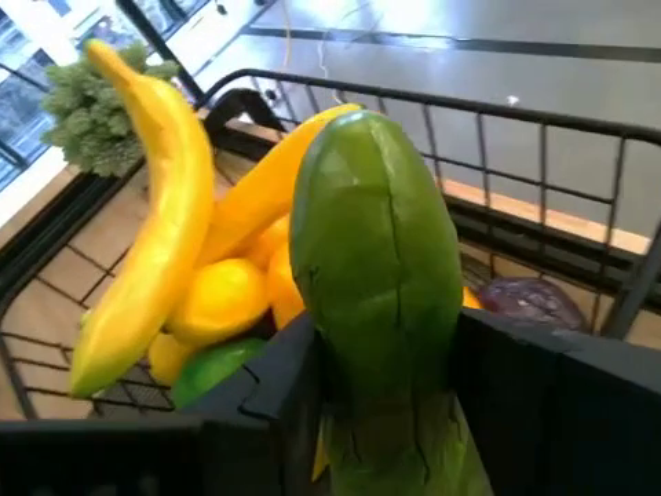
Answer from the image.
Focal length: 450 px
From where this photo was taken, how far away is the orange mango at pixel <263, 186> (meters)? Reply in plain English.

Relative to the camera, the orange mango at pixel <263, 186> sits at a depth of 0.271m.

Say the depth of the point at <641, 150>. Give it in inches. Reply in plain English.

The point at <641, 150> has a depth from the camera of 48.0in.

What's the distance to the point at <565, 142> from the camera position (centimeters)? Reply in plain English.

The z-distance from the camera to the point at <565, 142> is 133.8cm.

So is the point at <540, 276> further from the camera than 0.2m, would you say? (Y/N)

Y

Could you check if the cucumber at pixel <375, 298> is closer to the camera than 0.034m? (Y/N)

N

